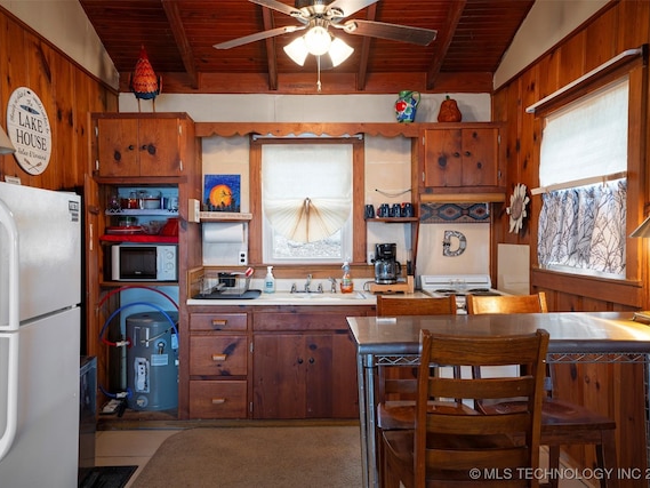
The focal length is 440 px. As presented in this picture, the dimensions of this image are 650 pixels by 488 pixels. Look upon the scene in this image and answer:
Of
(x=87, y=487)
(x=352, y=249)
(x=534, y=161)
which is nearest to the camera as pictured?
(x=87, y=487)

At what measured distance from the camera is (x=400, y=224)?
12.3 ft

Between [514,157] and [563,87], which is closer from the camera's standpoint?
[563,87]

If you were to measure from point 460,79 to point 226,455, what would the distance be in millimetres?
3394

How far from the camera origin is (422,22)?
10.6 ft

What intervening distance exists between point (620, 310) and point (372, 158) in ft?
7.04

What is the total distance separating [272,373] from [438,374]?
115 cm

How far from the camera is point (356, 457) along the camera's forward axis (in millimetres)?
2725

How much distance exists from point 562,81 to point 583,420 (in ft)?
6.65

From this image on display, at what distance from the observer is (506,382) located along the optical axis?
130 centimetres

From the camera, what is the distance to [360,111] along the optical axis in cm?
375

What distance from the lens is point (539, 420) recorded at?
4.32 ft

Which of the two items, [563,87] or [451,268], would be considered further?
[451,268]

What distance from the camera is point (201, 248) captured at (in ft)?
12.1

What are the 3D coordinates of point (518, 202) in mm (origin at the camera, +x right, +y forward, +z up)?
(1404, 3239, 299)

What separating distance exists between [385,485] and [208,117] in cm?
305

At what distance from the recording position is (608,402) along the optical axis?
2.28m

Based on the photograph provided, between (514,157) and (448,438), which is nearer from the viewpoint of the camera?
(448,438)

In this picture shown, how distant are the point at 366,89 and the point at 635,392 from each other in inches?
111

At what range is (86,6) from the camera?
3.08 m

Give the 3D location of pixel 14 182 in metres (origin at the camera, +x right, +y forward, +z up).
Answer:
(-1.71, 2.37, 0.34)

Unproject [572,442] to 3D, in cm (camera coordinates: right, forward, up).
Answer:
(90, 162, -72)

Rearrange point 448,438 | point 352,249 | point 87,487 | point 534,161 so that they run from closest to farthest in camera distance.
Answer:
1. point 448,438
2. point 87,487
3. point 534,161
4. point 352,249
